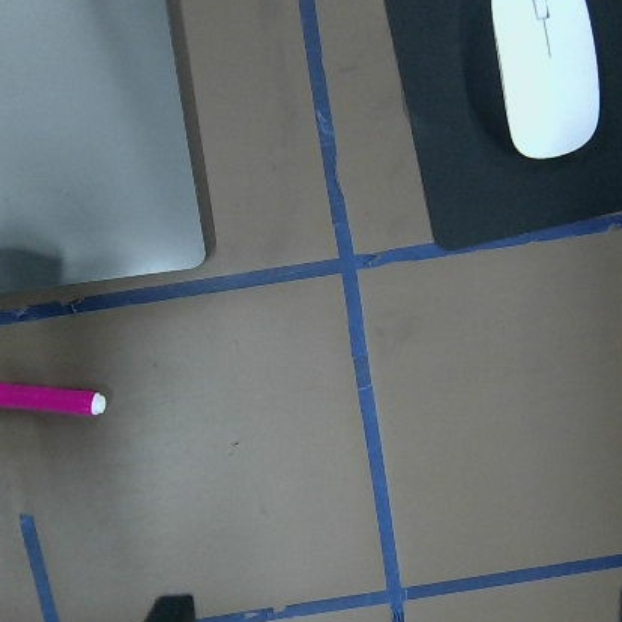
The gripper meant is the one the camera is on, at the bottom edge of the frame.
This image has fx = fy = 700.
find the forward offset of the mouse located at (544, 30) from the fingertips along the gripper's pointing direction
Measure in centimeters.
Approx. 27.7 centimeters.
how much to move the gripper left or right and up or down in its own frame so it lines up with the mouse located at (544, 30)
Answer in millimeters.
Right by 100 millimeters, then up by 223 millimeters.
